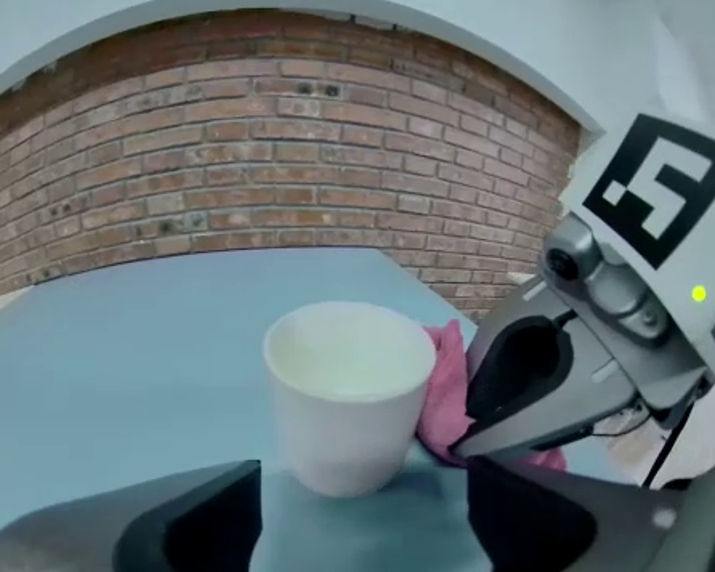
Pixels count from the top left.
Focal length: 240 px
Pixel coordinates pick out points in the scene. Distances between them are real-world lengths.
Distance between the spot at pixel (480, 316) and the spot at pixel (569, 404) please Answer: 1.012 m
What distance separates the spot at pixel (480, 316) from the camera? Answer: 0.984 m
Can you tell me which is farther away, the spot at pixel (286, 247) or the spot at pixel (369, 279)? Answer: The spot at pixel (286, 247)
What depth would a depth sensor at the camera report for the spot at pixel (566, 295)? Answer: 0.101 m
